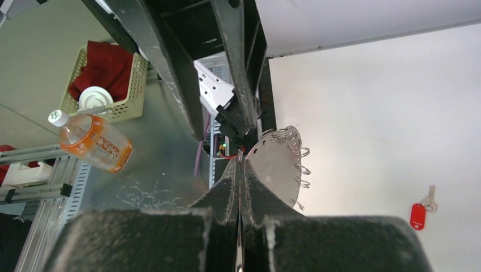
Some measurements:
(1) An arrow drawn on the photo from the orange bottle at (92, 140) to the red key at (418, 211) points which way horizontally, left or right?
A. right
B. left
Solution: A
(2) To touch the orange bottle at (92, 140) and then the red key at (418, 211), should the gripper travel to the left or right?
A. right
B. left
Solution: A
